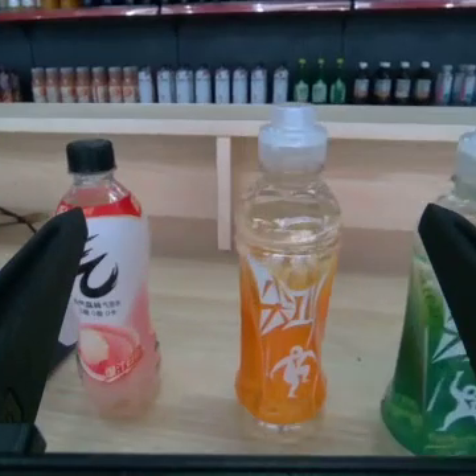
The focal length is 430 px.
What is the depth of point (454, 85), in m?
1.737
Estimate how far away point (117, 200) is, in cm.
28.0
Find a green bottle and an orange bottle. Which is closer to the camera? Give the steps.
Green bottle: at (300, 87), depth ≈ 194.5 cm
Orange bottle: at (288, 217), depth ≈ 24.8 cm
Comparison: 24.8 < 194.5
Answer: orange bottle
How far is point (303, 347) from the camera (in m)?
0.276
